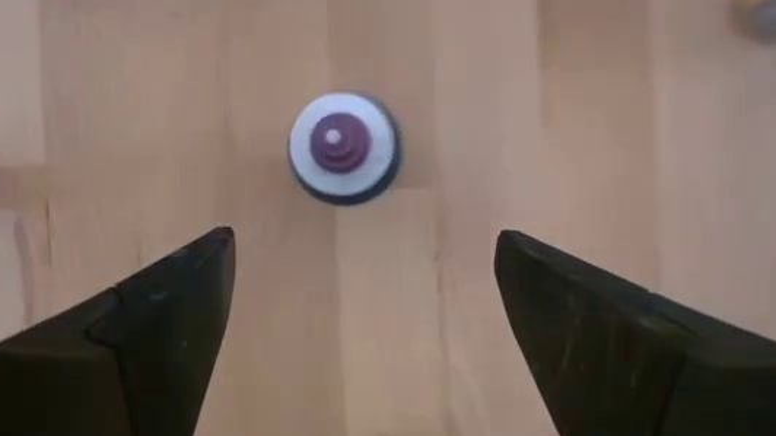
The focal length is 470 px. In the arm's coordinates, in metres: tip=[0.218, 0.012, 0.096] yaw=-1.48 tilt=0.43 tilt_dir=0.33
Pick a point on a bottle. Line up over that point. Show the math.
Bottle: pixel (344, 149)
Spot straight below the gripper: (373, 233)
Error right in the image ~ -0.006 m
Error up in the image ~ 0.026 m
Image right, in the arm's axes = (cos(yaw), sin(yaw)) = (cos(-1.48), sin(-1.48)) = (0.091, -0.996)
Image up, in the arm's axes = (-sin(yaw), cos(yaw)) = (0.996, 0.091)
Move = error right * image right + error up * image up = -0.006 * (0.091, -0.996) + 0.026 * (0.996, 0.091) = (0.025, 0.008) m
Goal = tip + move = (0.218, 0.012) + (0.025, 0.008) = (0.243, 0.020) m
Distance to move = sqrt(0.025**2 + 0.008**2) = 0.026 m
Lined up before the move (within 0.02 m)? 0.026 >= 0.02, so no
